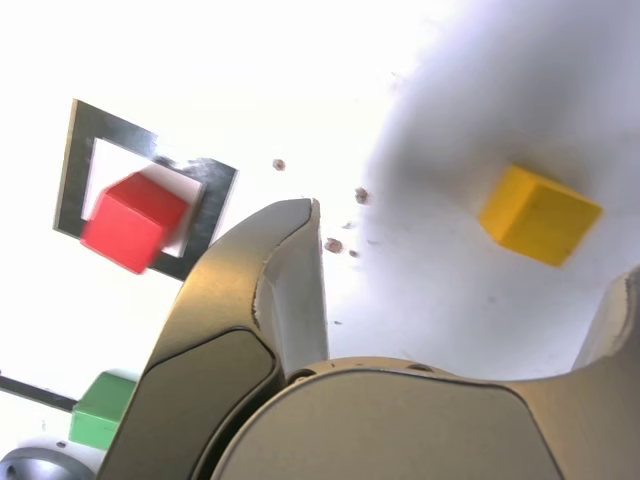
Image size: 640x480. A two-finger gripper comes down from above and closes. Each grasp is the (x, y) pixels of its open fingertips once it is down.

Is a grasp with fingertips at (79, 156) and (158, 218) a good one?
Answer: No

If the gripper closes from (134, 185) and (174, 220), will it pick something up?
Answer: No

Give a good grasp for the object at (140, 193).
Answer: [[87, 175], [207, 244]]

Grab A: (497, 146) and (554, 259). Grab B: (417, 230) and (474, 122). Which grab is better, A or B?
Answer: A

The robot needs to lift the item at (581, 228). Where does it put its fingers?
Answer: [[497, 268], [564, 135]]

